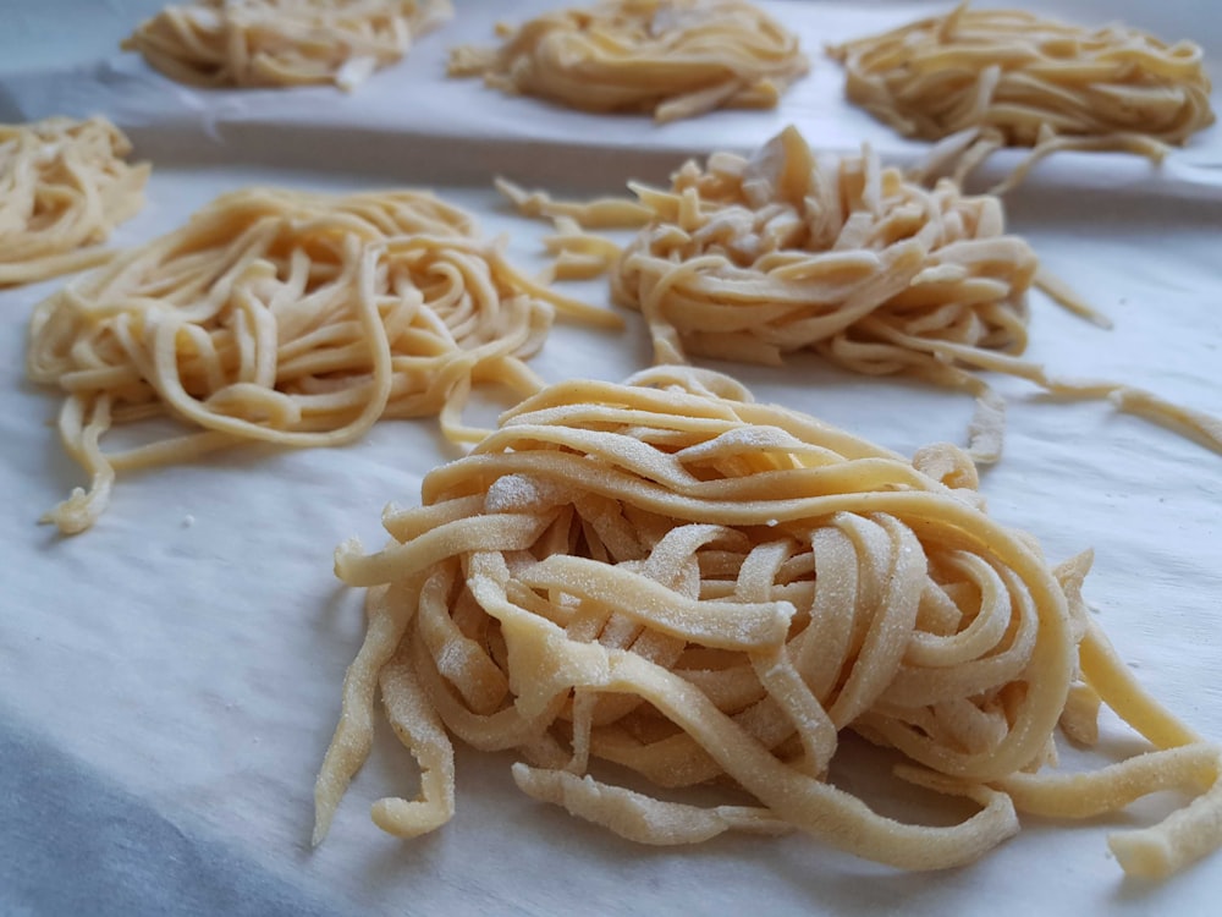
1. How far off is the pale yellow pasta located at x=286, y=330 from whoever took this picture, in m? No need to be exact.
0.34 m from the camera.
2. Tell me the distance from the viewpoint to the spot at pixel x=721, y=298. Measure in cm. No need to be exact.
Estimated at 35 cm.
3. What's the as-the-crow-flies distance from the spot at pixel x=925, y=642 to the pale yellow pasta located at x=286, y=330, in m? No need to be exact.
Somewhere around 0.16 m.
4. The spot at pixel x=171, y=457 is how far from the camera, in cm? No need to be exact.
Roughly 32 cm from the viewpoint.
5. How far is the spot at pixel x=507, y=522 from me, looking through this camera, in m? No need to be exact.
Roughly 0.26 m.
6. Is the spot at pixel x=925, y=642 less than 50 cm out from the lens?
yes
